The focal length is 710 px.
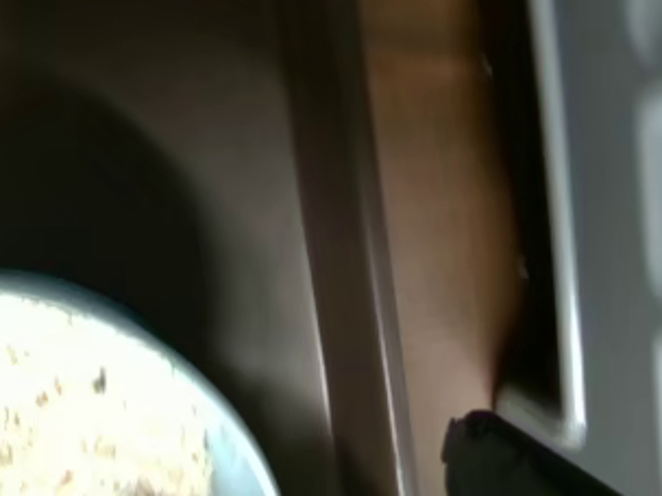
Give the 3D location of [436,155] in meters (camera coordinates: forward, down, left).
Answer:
(0.169, -0.021, -0.023)

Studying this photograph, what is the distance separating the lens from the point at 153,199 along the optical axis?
155 mm

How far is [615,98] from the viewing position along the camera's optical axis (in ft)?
0.41

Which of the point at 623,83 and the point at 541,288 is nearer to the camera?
the point at 623,83

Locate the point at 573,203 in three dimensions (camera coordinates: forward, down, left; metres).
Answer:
(0.142, -0.009, -0.044)

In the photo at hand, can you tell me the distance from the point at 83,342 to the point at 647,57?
0.11 metres

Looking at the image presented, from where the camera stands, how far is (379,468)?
0.605 ft

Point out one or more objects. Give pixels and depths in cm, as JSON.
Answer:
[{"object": "rack wall", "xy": [632, 135], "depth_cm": 12.4}]

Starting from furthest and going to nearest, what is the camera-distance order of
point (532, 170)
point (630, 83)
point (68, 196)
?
point (532, 170) → point (68, 196) → point (630, 83)

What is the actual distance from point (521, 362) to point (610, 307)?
5.0 centimetres

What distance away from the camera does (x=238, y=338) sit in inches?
6.60

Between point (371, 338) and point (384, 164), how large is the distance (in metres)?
0.04

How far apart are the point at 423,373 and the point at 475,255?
0.03 meters

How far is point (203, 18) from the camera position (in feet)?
0.49

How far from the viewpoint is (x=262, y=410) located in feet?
0.57

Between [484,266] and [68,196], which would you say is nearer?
[68,196]

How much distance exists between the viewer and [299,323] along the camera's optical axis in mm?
170

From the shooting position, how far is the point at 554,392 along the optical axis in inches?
6.79
